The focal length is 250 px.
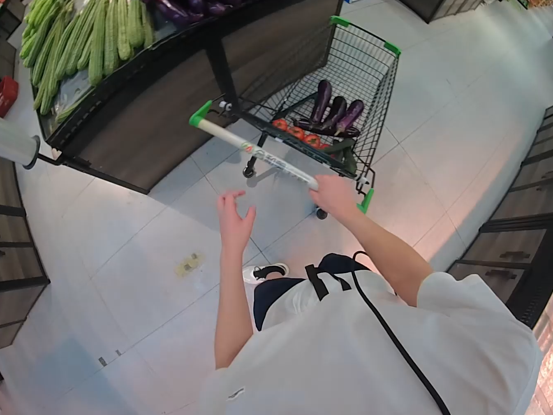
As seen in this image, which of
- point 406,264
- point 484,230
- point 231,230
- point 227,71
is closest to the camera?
point 406,264

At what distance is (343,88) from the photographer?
44.69 inches

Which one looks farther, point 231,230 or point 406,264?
point 231,230

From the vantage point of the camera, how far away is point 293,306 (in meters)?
0.513

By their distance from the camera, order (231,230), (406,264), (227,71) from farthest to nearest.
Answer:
(227,71), (231,230), (406,264)

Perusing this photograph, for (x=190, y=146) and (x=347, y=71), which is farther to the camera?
(x=190, y=146)

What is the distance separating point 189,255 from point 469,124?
2280 millimetres

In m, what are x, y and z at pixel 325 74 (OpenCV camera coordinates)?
(0.249, -0.679, 1.144)

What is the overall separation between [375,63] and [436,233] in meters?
1.152

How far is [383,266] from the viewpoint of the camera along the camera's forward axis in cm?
44.6

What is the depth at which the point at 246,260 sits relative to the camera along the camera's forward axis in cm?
142.4

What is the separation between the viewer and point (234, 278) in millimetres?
487

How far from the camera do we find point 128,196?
4.812 feet

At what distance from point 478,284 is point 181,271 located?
153.2cm

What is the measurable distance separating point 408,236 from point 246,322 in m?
1.372

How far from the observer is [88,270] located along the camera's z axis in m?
1.289

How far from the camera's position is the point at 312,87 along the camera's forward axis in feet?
3.775

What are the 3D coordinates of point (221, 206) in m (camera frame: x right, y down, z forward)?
(-0.122, -0.004, 0.561)

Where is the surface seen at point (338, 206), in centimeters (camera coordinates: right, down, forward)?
(14.3, -0.3, 57.7)

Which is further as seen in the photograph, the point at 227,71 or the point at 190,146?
the point at 190,146

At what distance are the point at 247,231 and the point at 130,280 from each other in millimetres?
1288

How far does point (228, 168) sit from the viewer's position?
59.35 inches

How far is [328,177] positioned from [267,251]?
0.940 meters
